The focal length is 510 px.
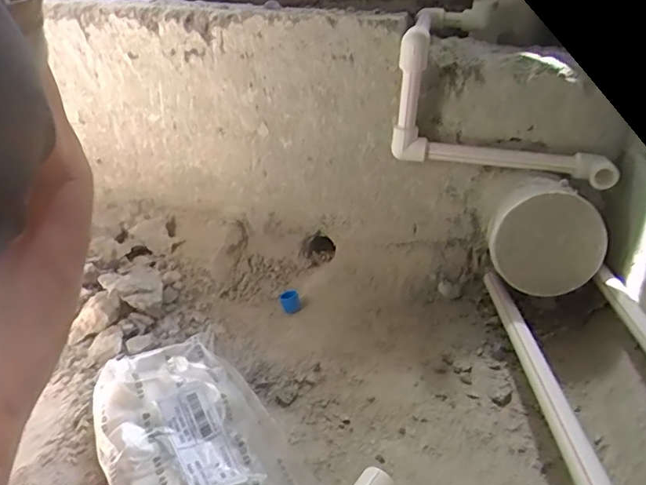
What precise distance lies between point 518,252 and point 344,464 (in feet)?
0.901

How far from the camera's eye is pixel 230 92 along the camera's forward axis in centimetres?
66.1

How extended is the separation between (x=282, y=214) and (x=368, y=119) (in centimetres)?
17.5

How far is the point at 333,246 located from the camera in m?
0.732

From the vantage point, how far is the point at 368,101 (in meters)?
0.634

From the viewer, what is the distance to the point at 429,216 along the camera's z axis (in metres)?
0.678

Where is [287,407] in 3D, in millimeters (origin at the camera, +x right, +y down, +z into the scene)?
(-34, 157, 491)

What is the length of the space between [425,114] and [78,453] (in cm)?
52.4

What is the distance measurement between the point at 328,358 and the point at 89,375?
243 millimetres

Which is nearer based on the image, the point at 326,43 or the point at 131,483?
the point at 131,483

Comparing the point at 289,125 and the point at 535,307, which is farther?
the point at 289,125

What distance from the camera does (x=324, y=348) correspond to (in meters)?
0.580

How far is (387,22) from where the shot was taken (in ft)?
1.949

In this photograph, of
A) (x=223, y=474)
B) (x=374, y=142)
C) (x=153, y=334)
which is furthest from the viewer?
(x=374, y=142)

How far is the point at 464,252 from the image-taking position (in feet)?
2.236

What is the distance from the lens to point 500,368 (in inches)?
21.05

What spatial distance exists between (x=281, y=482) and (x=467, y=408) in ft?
0.642

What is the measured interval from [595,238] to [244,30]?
1.512 ft

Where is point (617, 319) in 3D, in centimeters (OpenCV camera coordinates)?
(30.3, 7.9, 53.0)

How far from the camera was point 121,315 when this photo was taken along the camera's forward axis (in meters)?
0.579

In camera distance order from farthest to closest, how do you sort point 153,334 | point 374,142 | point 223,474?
1. point 374,142
2. point 153,334
3. point 223,474

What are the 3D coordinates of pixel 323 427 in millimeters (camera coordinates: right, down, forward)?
(0, 167, 468)

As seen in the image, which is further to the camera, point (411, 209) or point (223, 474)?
point (411, 209)
